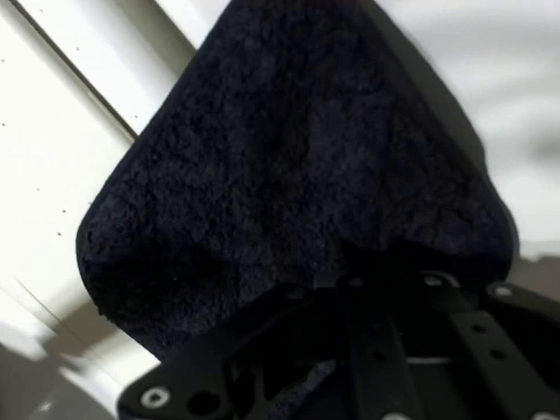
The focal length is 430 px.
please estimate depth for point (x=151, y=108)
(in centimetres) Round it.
17 centimetres.
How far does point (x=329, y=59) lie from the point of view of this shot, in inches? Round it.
It's about 5 inches away.
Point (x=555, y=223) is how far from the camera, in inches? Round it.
Around 6 inches.
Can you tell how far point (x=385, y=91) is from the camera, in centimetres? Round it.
14 centimetres or so.
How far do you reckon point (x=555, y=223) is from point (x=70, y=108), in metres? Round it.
approx 0.19 metres
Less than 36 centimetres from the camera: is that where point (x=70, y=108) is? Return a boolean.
true
